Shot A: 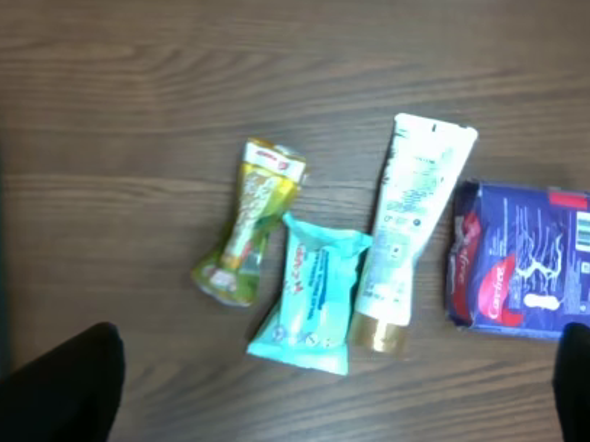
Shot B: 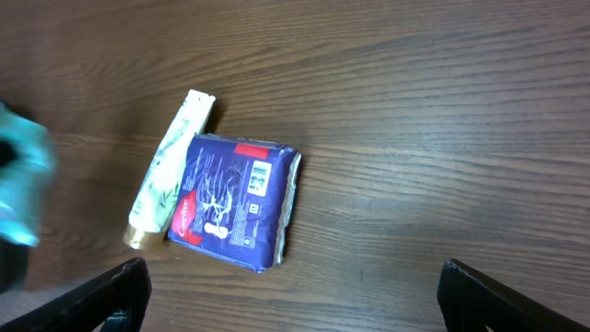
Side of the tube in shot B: left.
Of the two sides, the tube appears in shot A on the right.
